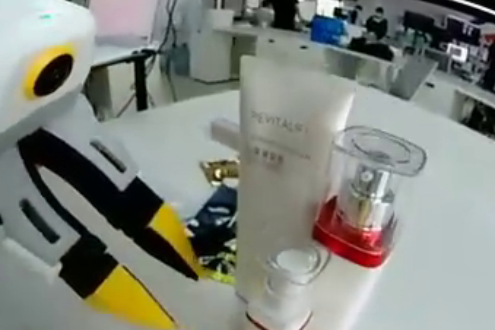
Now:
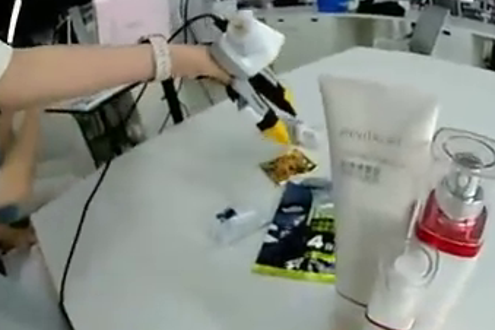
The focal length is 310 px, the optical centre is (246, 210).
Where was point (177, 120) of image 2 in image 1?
[140, 109]
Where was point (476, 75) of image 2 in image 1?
[445, 124]
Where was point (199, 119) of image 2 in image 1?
[159, 111]
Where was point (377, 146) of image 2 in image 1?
[285, 133]
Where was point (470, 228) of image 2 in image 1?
[376, 235]
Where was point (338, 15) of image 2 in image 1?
[327, 47]
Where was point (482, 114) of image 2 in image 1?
[441, 160]
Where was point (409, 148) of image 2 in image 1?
[316, 137]
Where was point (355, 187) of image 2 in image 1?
[258, 176]
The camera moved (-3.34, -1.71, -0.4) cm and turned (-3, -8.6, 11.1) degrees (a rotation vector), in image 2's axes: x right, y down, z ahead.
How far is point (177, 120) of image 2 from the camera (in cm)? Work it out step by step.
In image 1: (140, 109)
Lens distortion: too large to triangulate
Estimated depth: about 88.5 cm
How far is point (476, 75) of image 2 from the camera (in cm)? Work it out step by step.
In image 1: (445, 124)
Lens distortion: too large to triangulate
Estimated depth: about 66.1 cm
